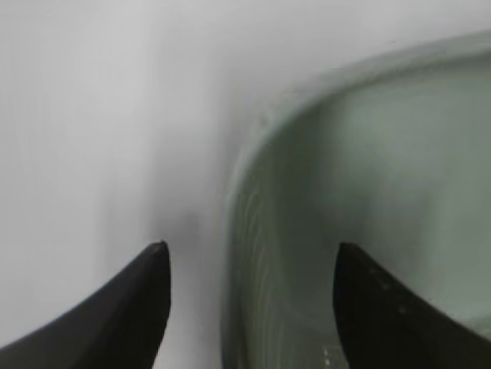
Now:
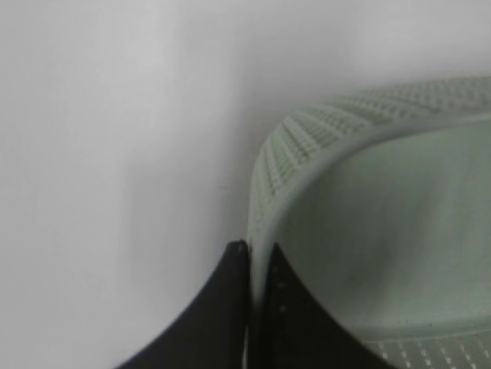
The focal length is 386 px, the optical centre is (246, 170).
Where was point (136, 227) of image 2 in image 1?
[99, 278]
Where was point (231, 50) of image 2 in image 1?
[199, 87]
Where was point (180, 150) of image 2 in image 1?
[146, 193]
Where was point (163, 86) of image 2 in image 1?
[125, 125]
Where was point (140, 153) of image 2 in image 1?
[102, 197]
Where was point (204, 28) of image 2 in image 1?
[169, 63]
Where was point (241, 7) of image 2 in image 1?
[208, 41]
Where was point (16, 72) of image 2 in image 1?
out of view
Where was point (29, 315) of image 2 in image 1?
out of view
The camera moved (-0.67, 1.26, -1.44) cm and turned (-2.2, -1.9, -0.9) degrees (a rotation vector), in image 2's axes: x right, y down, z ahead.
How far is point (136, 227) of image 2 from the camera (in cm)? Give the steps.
In image 1: (99, 278)
Lens distortion: small
Corrected for the turn = (99, 278) rotated by (2.2, 1.9, 0.9) degrees = (113, 259)
Shift in y = 259 − 227 = 32 px
Pixels from centre = 259 − 170 = 89 px
Depth = (focal length × move down − pixels from centre × move ahead) ÷ shift = (386 × 1.26 − 89 × (-1.44)) ÷ 32 = (486.36 − (-128.16)) ÷ 32 = 614.52 ÷ 32 = 19.2 cm
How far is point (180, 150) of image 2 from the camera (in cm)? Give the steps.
In image 1: (146, 193)
Lens distortion: small
Corrected for the turn = (146, 193) rotated by (2.2, 1.9, 0.9) degrees = (159, 177)
Shift in y = 177 − 150 = 27 px
Pixels from centre = 177 − 170 = 7 px
Depth = (focal length × move down − pixels from centre × move ahead) ÷ shift = (386 × 1.26 − 7 × (-1.44)) ÷ 27 = (486.36 − (-10.08)) ÷ 27 = 496.44 ÷ 27 = 18.4 cm
